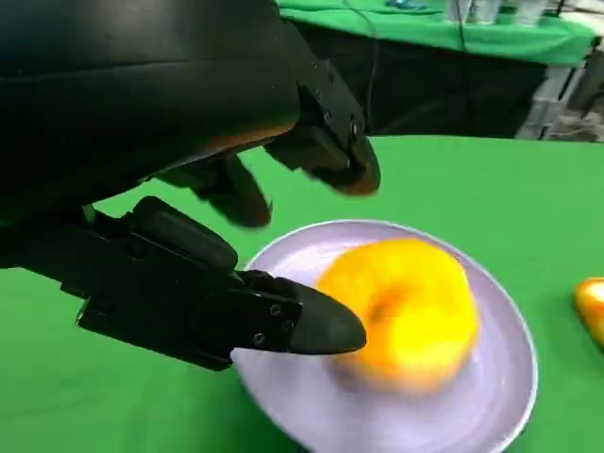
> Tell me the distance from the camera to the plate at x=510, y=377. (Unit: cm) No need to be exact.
23 centimeters from the camera.
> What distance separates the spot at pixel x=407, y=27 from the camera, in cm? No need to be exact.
The depth is 73 centimeters.
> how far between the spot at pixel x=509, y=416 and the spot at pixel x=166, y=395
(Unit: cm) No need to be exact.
Roughly 20 centimeters.
